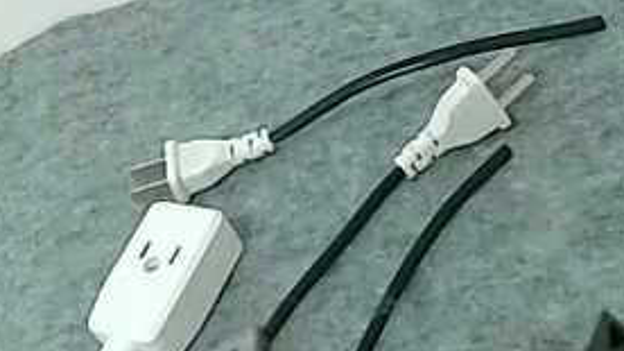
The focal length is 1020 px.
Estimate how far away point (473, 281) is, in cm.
30.1
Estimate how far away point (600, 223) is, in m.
0.302
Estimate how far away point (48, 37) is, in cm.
47.6
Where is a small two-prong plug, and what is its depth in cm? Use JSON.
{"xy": [466, 114], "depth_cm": 33.3}
